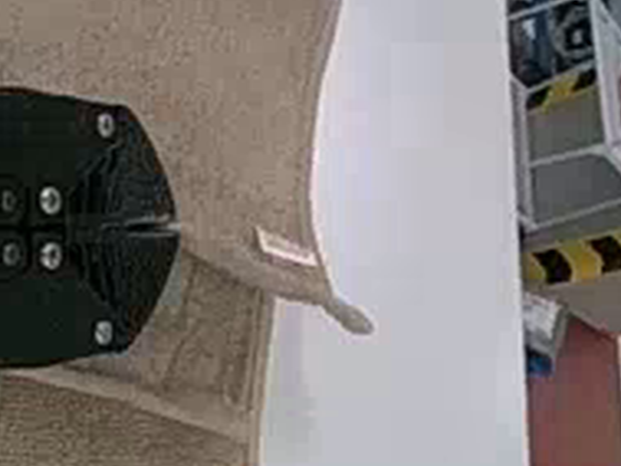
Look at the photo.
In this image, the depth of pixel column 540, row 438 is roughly 223.9 cm.
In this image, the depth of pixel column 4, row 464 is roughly 21.4 cm.
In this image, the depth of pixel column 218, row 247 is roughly 26.7 cm.
